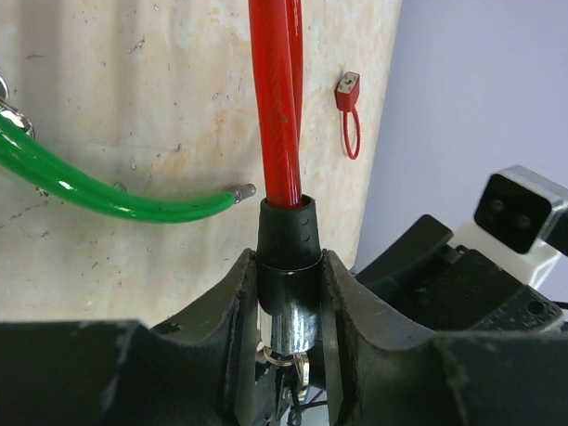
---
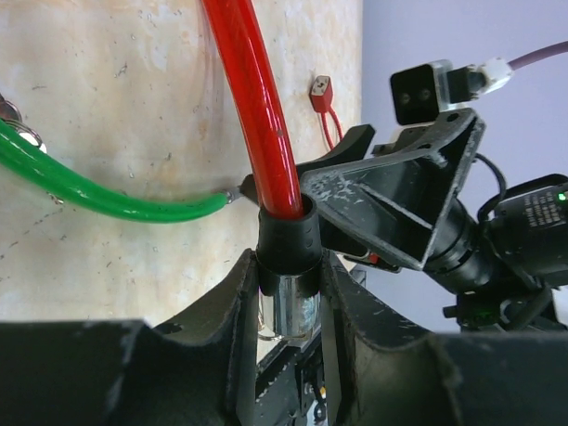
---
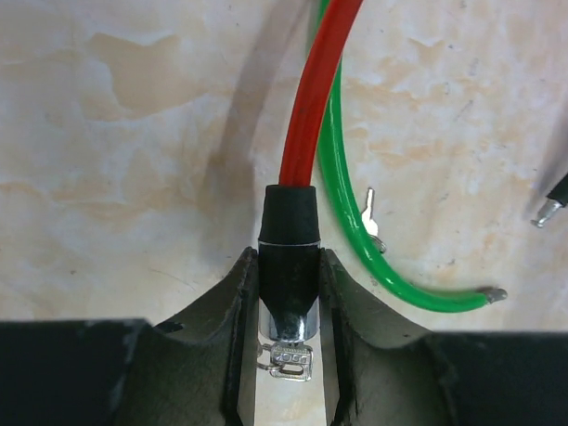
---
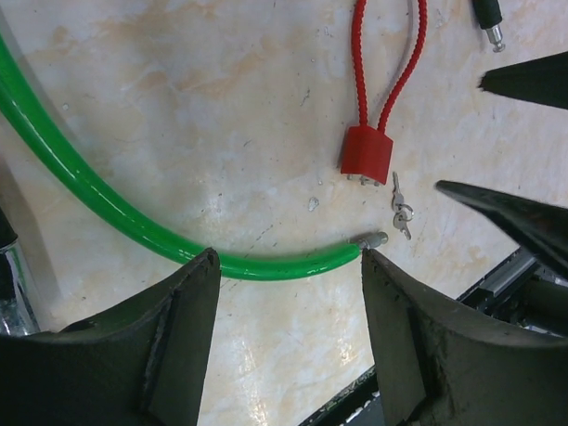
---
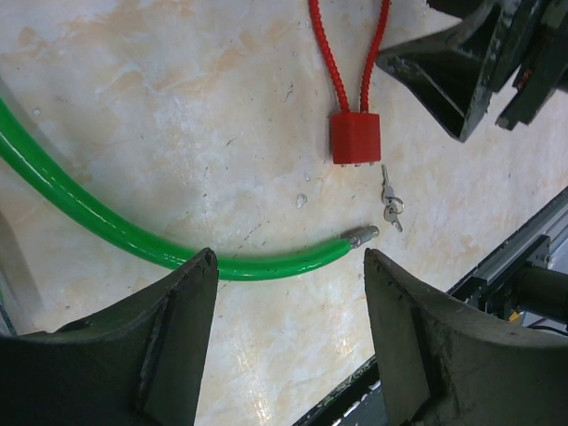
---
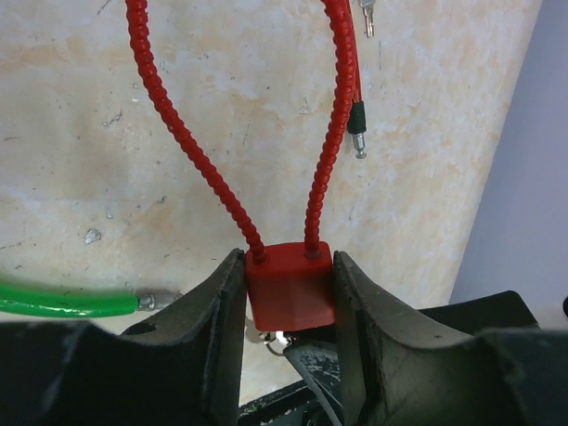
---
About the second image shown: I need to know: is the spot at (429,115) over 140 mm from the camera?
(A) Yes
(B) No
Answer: A
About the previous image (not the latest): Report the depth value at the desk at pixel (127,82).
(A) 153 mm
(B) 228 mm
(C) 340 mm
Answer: A
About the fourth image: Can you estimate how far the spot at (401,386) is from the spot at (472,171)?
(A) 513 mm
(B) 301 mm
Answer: B
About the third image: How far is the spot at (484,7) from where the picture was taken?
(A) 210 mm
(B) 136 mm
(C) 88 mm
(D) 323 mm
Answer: A
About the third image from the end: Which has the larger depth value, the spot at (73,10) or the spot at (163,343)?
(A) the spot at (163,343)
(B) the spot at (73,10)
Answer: B
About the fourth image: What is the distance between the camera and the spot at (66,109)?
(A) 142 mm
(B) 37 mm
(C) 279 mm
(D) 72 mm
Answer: A
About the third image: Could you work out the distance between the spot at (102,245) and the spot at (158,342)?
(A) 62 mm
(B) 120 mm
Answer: B
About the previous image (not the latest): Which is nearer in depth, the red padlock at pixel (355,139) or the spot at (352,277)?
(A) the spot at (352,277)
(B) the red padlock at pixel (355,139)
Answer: B
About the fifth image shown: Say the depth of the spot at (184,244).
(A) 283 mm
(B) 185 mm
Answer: B
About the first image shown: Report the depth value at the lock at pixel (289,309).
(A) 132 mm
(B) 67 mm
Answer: A
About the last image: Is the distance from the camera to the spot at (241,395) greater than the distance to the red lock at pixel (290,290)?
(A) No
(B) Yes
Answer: B
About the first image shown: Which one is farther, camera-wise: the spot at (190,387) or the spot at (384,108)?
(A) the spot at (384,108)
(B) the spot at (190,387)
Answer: A
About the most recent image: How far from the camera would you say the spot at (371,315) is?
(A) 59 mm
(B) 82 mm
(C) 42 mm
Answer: B
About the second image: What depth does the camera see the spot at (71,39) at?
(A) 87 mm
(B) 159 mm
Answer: B
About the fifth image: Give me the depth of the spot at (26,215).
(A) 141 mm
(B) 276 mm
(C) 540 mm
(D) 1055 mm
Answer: A
